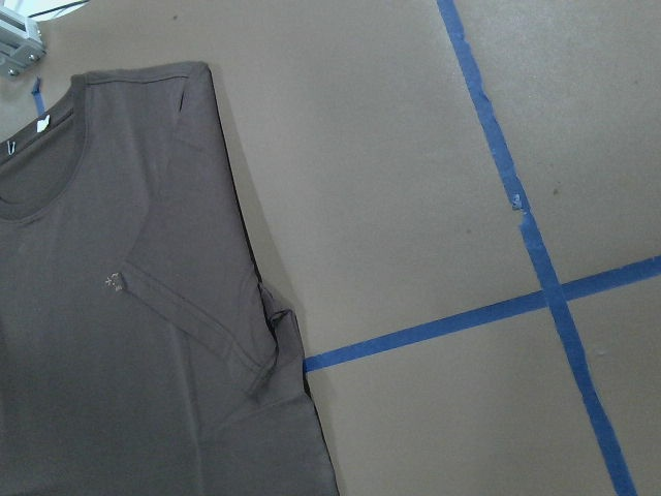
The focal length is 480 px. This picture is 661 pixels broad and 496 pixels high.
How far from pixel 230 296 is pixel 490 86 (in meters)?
0.23

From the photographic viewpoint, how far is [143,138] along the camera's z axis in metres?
0.42

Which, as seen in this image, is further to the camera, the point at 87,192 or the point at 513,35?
the point at 87,192

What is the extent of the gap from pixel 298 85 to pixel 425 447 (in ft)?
0.88

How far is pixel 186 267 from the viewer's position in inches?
15.20

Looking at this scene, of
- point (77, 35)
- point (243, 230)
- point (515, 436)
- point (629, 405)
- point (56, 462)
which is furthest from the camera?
point (77, 35)

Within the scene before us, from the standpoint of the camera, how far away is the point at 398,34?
33.4 centimetres

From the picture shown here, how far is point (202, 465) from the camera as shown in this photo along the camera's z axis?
0.36m

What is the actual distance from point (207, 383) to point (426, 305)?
7.09 inches

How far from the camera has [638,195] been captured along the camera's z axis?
26.3 centimetres

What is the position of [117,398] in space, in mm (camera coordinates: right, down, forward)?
(-180, 128, 401)

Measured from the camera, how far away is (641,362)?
254 mm

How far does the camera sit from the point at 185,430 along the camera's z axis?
1.213 feet

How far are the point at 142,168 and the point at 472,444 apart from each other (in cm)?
34.1

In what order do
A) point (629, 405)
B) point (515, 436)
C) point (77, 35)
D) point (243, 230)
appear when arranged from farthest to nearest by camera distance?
point (77, 35) → point (243, 230) → point (515, 436) → point (629, 405)

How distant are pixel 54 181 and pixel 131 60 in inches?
5.57

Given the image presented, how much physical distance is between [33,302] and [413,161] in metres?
0.39

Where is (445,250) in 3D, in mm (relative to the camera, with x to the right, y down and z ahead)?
(72, 3, 303)

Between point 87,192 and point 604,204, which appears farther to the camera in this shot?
point 87,192

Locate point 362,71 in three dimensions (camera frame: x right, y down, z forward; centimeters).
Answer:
(2.2, -12.5, 34.2)

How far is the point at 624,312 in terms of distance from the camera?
0.26m

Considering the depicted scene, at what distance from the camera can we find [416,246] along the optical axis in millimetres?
311

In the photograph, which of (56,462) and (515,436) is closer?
(515,436)
